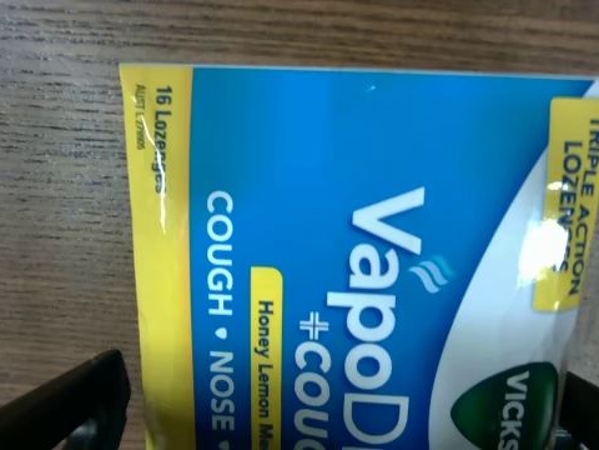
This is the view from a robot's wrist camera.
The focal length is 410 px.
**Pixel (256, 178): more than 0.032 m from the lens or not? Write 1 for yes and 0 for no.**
1

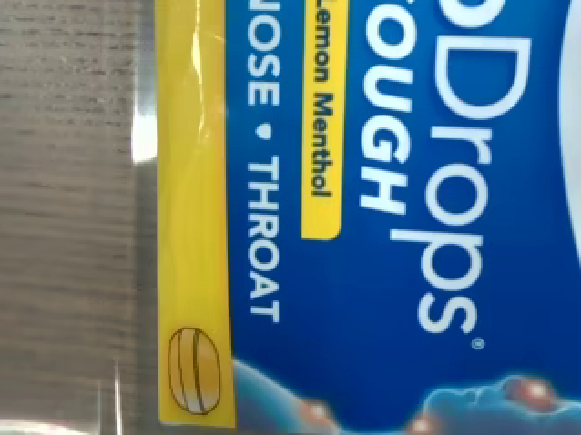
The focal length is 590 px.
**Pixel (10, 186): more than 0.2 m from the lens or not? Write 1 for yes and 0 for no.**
0

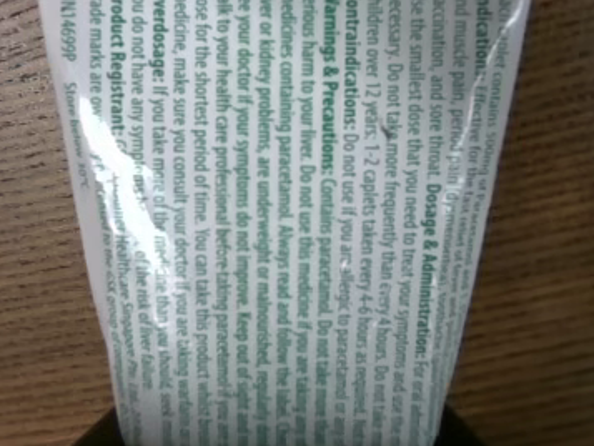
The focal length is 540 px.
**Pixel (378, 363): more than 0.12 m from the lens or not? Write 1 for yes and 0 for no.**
0

